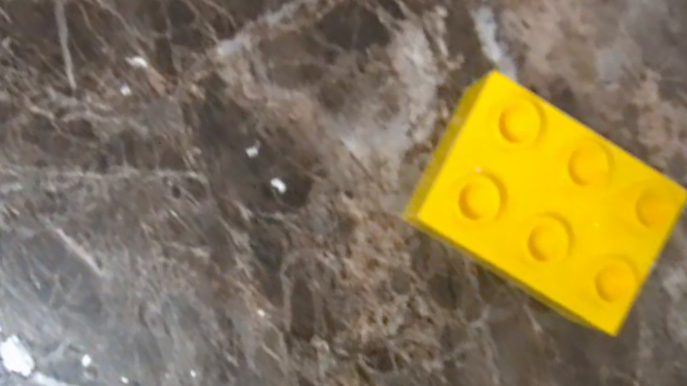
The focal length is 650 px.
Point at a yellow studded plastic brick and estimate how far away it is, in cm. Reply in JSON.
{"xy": [533, 191], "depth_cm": 13.2}
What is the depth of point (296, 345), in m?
0.152
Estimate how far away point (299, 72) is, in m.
0.147
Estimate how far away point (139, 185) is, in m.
0.147
